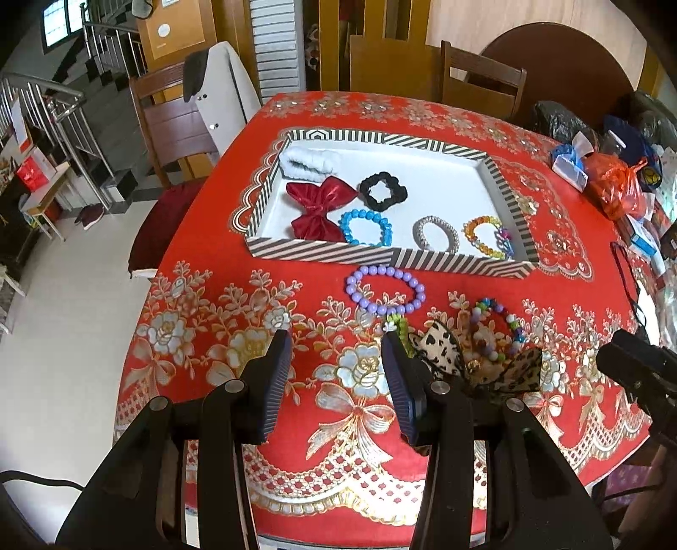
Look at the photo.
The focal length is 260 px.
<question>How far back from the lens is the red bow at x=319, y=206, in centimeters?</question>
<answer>The range from the camera to the red bow at x=319, y=206 is 28.9cm.</answer>
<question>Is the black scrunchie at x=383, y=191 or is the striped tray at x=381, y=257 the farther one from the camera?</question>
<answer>Looking at the black scrunchie at x=383, y=191 and the striped tray at x=381, y=257, the one further back is the black scrunchie.</answer>
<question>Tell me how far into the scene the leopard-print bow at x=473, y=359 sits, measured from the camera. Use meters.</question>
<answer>Along the camera's viewing axis, the leopard-print bow at x=473, y=359 is 0.217m out.</answer>
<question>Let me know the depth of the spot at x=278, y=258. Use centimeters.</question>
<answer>Along the camera's viewing axis, the spot at x=278, y=258 is 27.3cm out.</answer>
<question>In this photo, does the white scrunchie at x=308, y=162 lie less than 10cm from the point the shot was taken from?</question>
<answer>Nope</answer>
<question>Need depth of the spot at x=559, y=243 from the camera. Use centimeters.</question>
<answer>In this image, the depth of the spot at x=559, y=243 is roughly 30.1cm.</answer>
